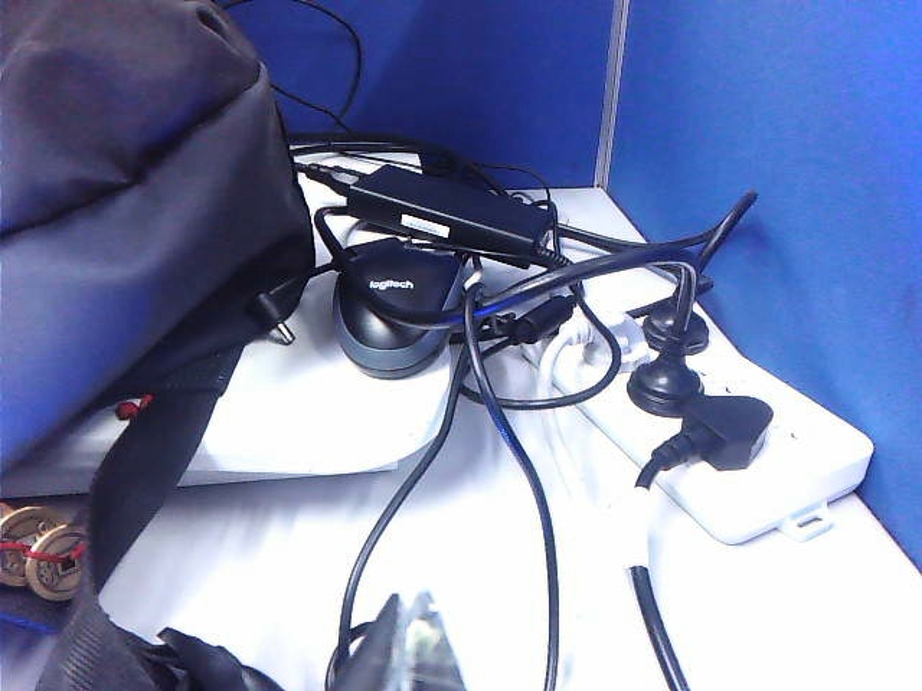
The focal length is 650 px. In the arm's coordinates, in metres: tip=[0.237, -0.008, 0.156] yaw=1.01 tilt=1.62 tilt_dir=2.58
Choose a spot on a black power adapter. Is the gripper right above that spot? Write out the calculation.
Black power adapter: pixel (454, 208)
Where the gripper would land: below the image
Gap right in the image ≈ -0.007 m
Gap up in the image ≈ 0.333 m
Image right, in the arm's axes = (cos(yaw), sin(yaw)) = (cos(1.01), sin(1.01)) = (0.532, 0.847)
Image up, in the arm's axes = (-sin(yaw), cos(yaw)) = (-0.847, 0.532)
Move = gap right × image right + gap up × image up = -0.007 × (0.532, 0.847) + 0.333 × (-0.847, 0.532) = (-0.286, 0.171) m
Goal = tip + move = (0.237, -0.008) + (-0.286, 0.171) = (-0.049, 0.163) m
Length of the move = √((-0.286)² + 0.171²) = 0.333 m
Lined up (within 0.02 m)? 0.333 ≥ 0.02, so no
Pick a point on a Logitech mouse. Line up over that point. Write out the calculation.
Logitech mouse: pixel (378, 337)
Where the gripper would land: below the image
Gap right in the image ≈ -0.036 m
Gap up in the image ≈ 0.190 m
Image right, in the arm's axes = (cos(yaw), sin(yaw)) = (cos(1.01), sin(1.01)) = (0.532, 0.847)
Image up, in the arm's axes = (-sin(yaw), cos(yaw)) = (-0.847, 0.532)
Move = gap right × image right + gap up × image up = -0.036 × (0.532, 0.847) + 0.190 × (-0.847, 0.532) = (-0.180, 0.071) m
Goal = tip + move = (0.237, -0.008) + (-0.180, 0.071) = (0.057, 0.063) m
Length of the move = √((-0.180)² + 0.071²) = 0.193 m
Already lined up (within 0.02 m)? 0.193 ≥ 0.02, so no
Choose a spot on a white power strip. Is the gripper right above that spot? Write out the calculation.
White power strip: pixel (746, 503)
Where the gripper would land: below the image
Gap right in the image ≈ 0.130 m
Gap up in the image ≈ 0.163 m
Image right, in the arm's axes = (cos(yaw), sin(yaw)) = (cos(1.01), sin(1.01)) = (0.532, 0.847)
Image up, in the arm's axes = (-sin(yaw), cos(yaw)) = (-0.847, 0.532)
Move = gap right × image right + gap up × image up = 0.130 × (0.532, 0.847) + 0.163 × (-0.847, 0.532) = (-0.069, 0.197) m
Goal = tip + move = (0.237, -0.008) + (-0.069, 0.197) = (0.168, 0.189) m
Length of the move = √((-0.069)² + 0.197²) = 0.209 m
Lined up (within 0.02 m)? 0.209 ≥ 0.02, so no
